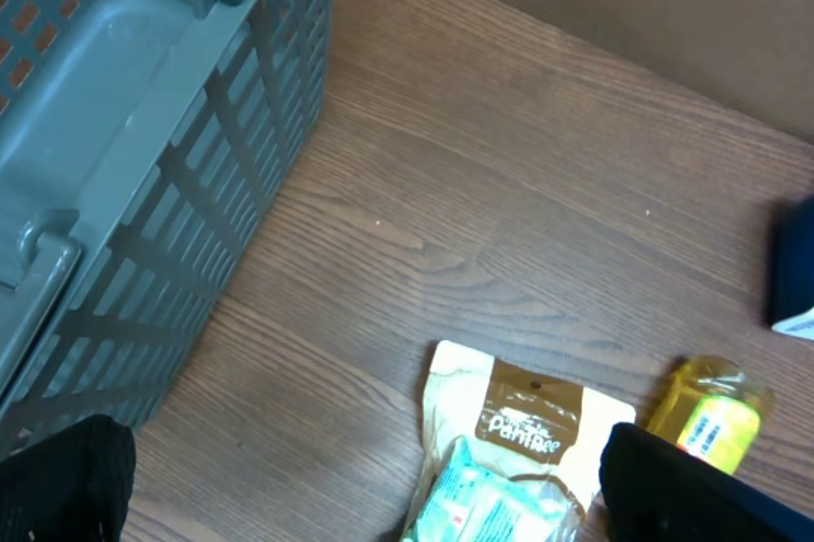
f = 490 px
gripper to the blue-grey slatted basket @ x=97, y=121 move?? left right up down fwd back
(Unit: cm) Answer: left: 22.9; up: 0.5; forward: 36.3
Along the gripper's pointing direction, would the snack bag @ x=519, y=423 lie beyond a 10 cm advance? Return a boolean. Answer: True
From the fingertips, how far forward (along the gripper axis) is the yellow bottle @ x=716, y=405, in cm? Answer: 20.9
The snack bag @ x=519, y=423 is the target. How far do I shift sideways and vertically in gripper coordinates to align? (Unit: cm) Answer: right: 11.4; down: 18.1
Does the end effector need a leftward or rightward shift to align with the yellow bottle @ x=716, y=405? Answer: right
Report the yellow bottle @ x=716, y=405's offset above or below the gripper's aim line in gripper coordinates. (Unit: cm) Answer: down: 17.5
